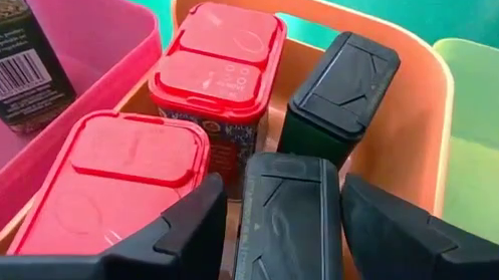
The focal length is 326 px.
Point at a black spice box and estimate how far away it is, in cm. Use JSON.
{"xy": [284, 222], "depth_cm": 9.4}
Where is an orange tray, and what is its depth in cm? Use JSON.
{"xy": [430, 83], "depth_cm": 14.6}
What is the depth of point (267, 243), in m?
0.091
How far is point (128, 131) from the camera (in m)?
0.109
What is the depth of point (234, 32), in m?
0.137
